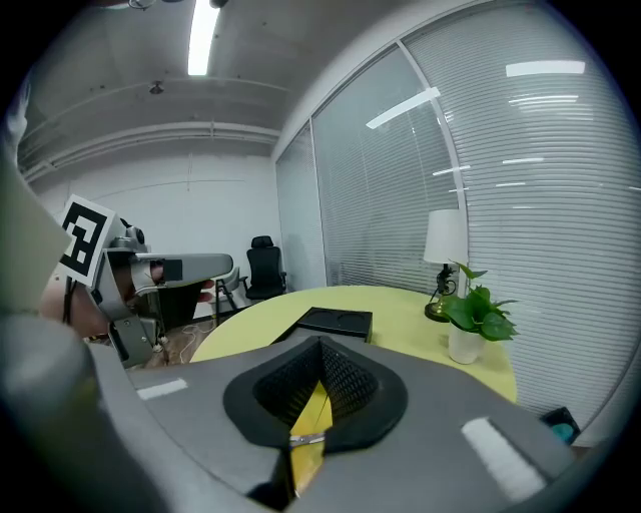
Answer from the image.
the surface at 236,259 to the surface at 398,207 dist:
224 cm
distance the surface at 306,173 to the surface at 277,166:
97 cm
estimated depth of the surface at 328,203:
128 cm
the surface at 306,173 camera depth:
148 cm
